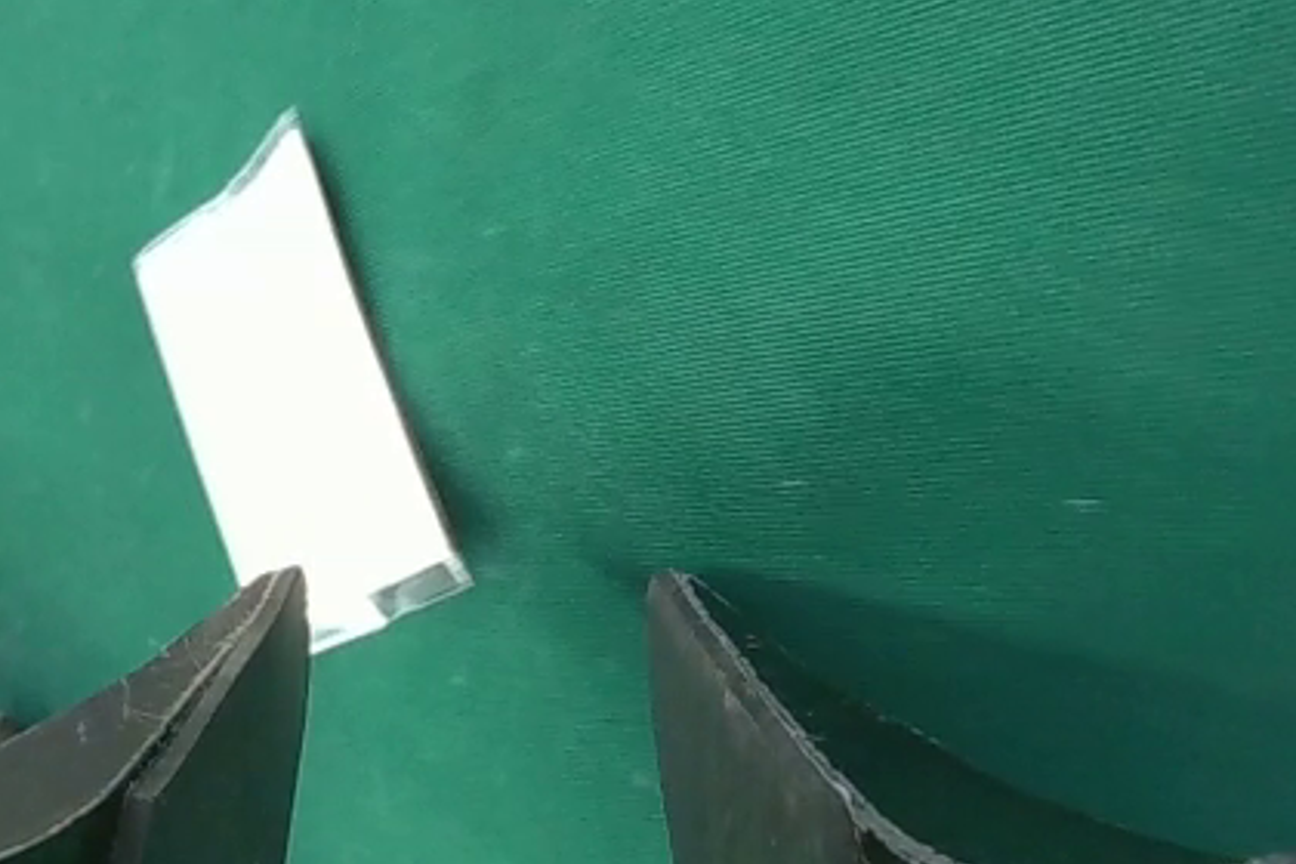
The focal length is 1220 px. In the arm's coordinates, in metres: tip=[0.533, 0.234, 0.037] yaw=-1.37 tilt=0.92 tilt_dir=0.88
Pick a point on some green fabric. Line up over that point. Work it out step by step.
Green fabric: at (877, 118)
Where the gripper would land: (559, 559)
Gap right in the picture ≈ 0.041 m
Gap up in the picture ≈ 0.056 m
Picture right, in the arm's axes = (cos(yaw), sin(yaw)) = (cos(-1.37), sin(-1.37)) = (0.199, -0.980)
Picture up, in the arm's axes = (-sin(yaw), cos(yaw)) = (0.980, 0.199)
Move = gap right × picture right + gap up × picture up = 0.041 × (0.199, -0.980) + 0.056 × (0.980, 0.199) = (0.063, -0.029) m
New position = tip + move = (0.533, 0.234) + (0.063, -0.029) = (0.596, 0.205) m
Length of the move = √(0.063² + (-0.029)²) = 0.069 m
Already lined up (within 0.02 m)? 0.069 ≥ 0.02, so no
